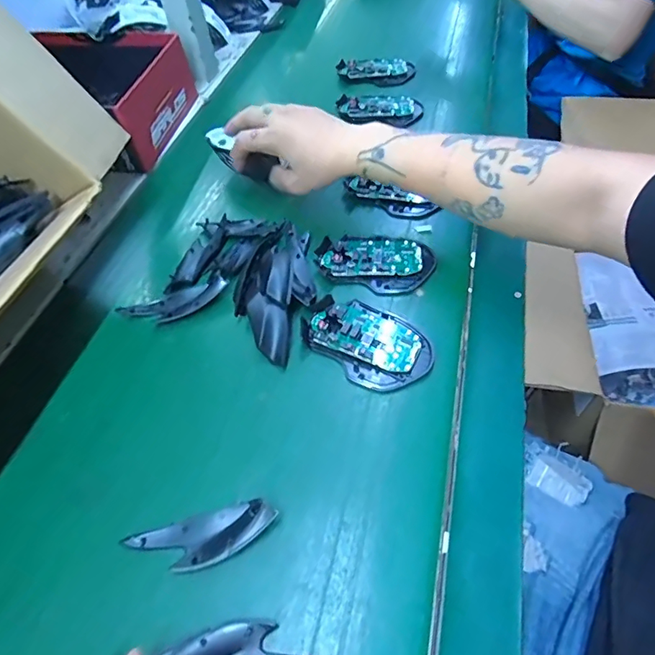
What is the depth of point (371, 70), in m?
0.714
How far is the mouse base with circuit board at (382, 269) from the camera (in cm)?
47.9
